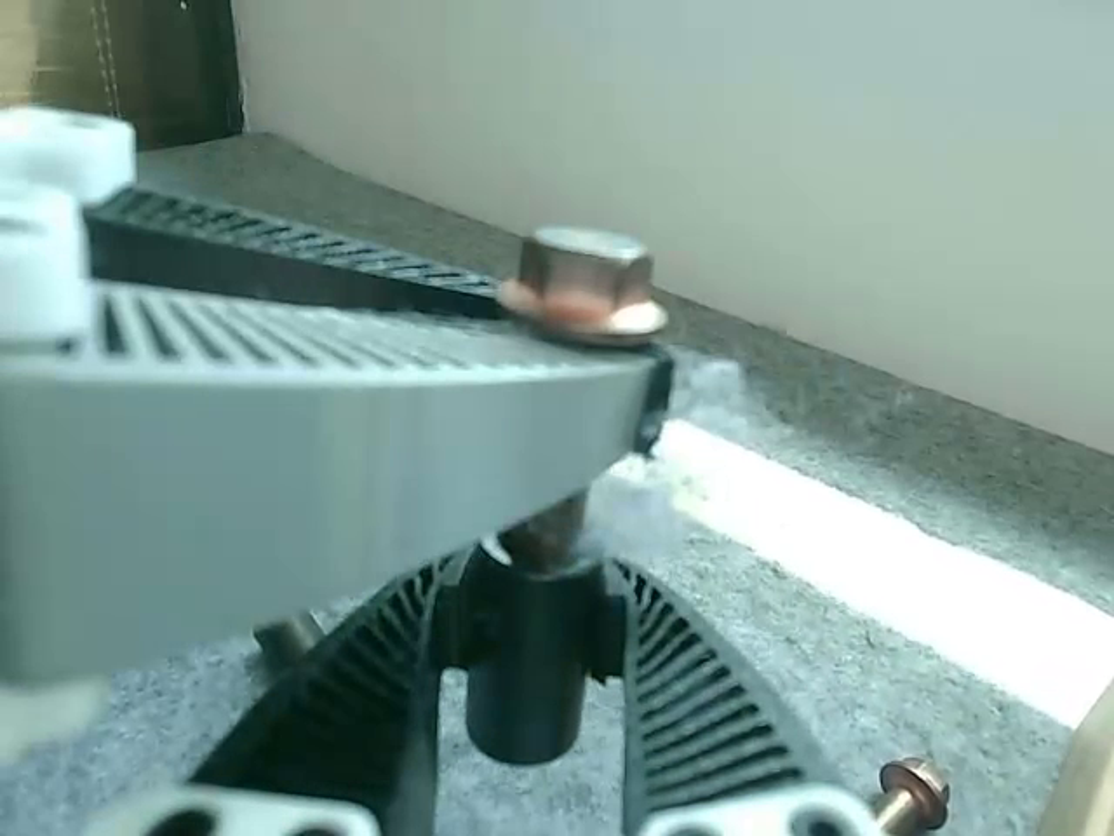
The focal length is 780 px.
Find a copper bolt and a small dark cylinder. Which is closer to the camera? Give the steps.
Copper bolt: pixel (911, 809), depth ≈ 22.3 cm
Small dark cylinder: pixel (528, 678), depth ≈ 11.1 cm
Compare the depths: 11.1 < 22.3
Answer: small dark cylinder
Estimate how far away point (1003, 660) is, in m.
0.29
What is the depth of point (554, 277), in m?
0.09
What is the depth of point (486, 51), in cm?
53.7
